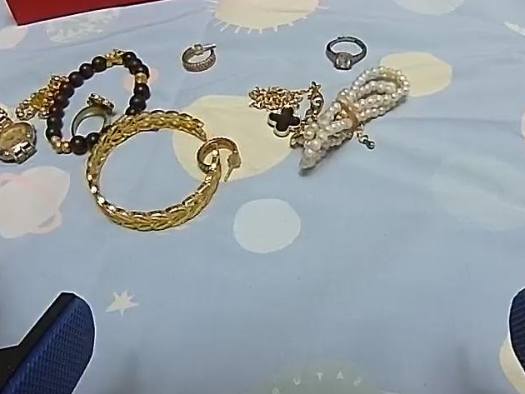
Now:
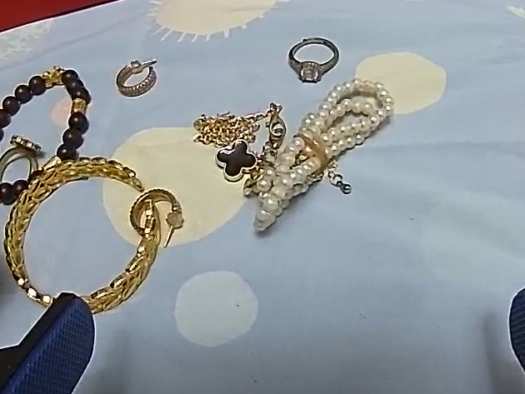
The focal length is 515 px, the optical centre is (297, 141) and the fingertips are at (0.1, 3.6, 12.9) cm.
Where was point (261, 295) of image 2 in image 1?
[304, 216]
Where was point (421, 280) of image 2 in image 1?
[431, 212]
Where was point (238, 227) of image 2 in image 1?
[286, 168]
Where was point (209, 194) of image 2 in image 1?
[262, 144]
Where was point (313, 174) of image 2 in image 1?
[347, 131]
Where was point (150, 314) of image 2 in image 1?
[213, 228]
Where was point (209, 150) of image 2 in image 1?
[262, 113]
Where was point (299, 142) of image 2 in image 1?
[336, 105]
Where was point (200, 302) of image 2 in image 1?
[254, 220]
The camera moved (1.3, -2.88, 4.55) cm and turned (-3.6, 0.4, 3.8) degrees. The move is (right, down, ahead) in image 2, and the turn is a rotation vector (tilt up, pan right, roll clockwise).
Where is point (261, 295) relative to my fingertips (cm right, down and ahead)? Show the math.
In image 1: (304, 216)
Lens distortion: small
Corrected for the turn = (304, 216) rotated by (3.6, -0.4, -3.8) degrees = (304, 183)
Disparity in y = 183 - 295 = -112 px
Pixels from centre = 183 - 141 = 42 px
Depth = (focal length × move down - pixels from centre × move ahead) / disparity = (515 × (-2.88) - 42 × 4.55) / (-112) = (-1483.2 - 191.1) / (-112) = -1674.3 / (-112) = 14.9 cm
Right of the camera ≈ -1.1 cm
Down from the camera ≈ 4.6 cm
From the fingertips = (right, down, depth) - fingertips = (-1.1, 4.6, 14.9) - (0.1, 3.6, 12.9) = (-1.2, 1.0, 2.0) cm
Is that point where the fingertips would close? no
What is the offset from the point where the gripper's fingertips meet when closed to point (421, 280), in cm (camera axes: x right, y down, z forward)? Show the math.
In image 1: (431, 212)
Lens distortion: small
Corrected for the turn = (431, 212) rotated by (3.6, -0.4, -3.8) degrees = (430, 170)
Disparity in y = 170 - 280 = -110 px
Pixels from centre = 170 - 141 = 29 px
Depth = (focal length × move down - pixels from centre × move ahead) / disparity = (515 × (-2.88) - 29 × 4.55) / (-110) = (-1483.2 - 131.95) / (-110) = -1615.15 / (-110) = 14.7 cm
Right of the camera ≈ 3.7 cm
Down from the camera ≈ 4.1 cm
From the fingertips = (right, down, depth) - fingertips = (3.7, 4.1, 14.7) - (0.1, 3.6, 12.9) = (3.6, 0.5, 1.8) cm
Is that point where the fingertips would close? maybe
